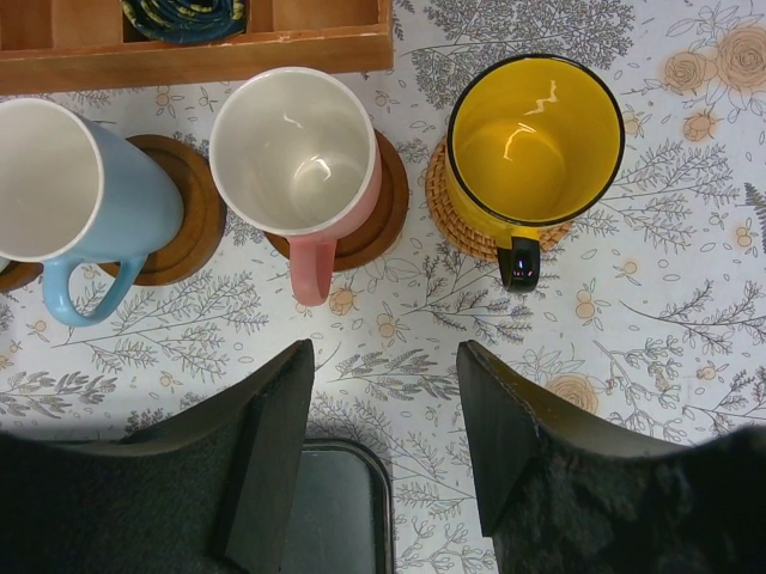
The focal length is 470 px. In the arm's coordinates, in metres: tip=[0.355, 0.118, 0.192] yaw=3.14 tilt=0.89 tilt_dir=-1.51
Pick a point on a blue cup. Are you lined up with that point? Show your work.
Blue cup: at (86, 197)
Going straight down, the gripper lands at: (409, 323)
Gap right in the image ≈ -0.208 m
Gap up in the image ≈ 0.084 m
Image right, in the arm's axes = (cos(yaw), sin(yaw)) = (cos(3.14), sin(3.14)) = (-1.000, 0.002)
Image up, in the arm's axes = (-sin(yaw), cos(yaw)) = (-0.002, -1.000)
Move = gap right · image right + gap up · image up = -0.208 · (-1.000, 0.002) + 0.084 · (-0.002, -1.000) = (0.208, -0.084) m
New position = tip + move = (0.355, 0.118) + (0.208, -0.084) = (0.563, 0.034) m
Length of the move = √(0.208² + (-0.084)²) = 0.224 m
Lined up (within 0.02 m)? 0.224 ≥ 0.02, so no
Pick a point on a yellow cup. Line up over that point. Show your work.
Yellow cup: at (535, 136)
Going straight down, the gripper lands at: (409, 323)
Gap right in the image ≈ 0.086 m
Gap up in the image ≈ 0.125 m
Image right, in the arm's axes = (cos(yaw), sin(yaw)) = (cos(3.14), sin(3.14)) = (-1.000, 0.002)
Image up, in the arm's axes = (-sin(yaw), cos(yaw)) = (-0.002, -1.000)
Move = gap right · image right + gap up · image up = 0.086 · (-1.000, 0.002) + 0.125 · (-0.002, -1.000) = (-0.086, -0.125) m
New position = tip + move = (0.355, 0.118) + (-0.086, -0.125) = (0.269, -0.007) m
Length of the move = √((-0.086)² + (-0.125)²) = 0.152 m
Lined up already (within 0.02 m)? 0.152 ≥ 0.02, so no
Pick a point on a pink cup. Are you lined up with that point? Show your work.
Pink cup: at (293, 146)
Going straight down, the gripper lands at: (409, 323)
Gap right in the image ≈ -0.071 m
Gap up in the image ≈ 0.114 m
Image right, in the arm's axes = (cos(yaw), sin(yaw)) = (cos(3.14), sin(3.14)) = (-1.000, 0.002)
Image up, in the arm's axes = (-sin(yaw), cos(yaw)) = (-0.002, -1.000)
Move = gap right · image right + gap up · image up = -0.071 · (-1.000, 0.002) + 0.114 · (-0.002, -1.000) = (0.071, -0.114) m
New position = tip + move = (0.355, 0.118) + (0.071, -0.114) = (0.426, 0.004) m
Length of the move = √(0.071² + (-0.114)²) = 0.134 m
Lined up (within 0.02 m)? 0.134 ≥ 0.02, so no
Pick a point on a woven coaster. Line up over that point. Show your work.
Woven coaster: at (472, 242)
Going straight down, the gripper lands at: (409, 323)
Gap right in the image ≈ 0.044 m
Gap up in the image ≈ 0.056 m
Image right, in the arm's axes = (cos(yaw), sin(yaw)) = (cos(3.14), sin(3.14)) = (-1.000, 0.002)
Image up, in the arm's axes = (-sin(yaw), cos(yaw)) = (-0.002, -1.000)
Move = gap right · image right + gap up · image up = 0.044 · (-1.000, 0.002) + 0.056 · (-0.002, -1.000) = (-0.044, -0.056) m
New position = tip + move = (0.355, 0.118) + (-0.044, -0.056) = (0.311, 0.062) m
Length of the move = √((-0.044)² + (-0.056)²) = 0.071 m
Lined up already (within 0.02 m)? 0.071 ≥ 0.02, so no
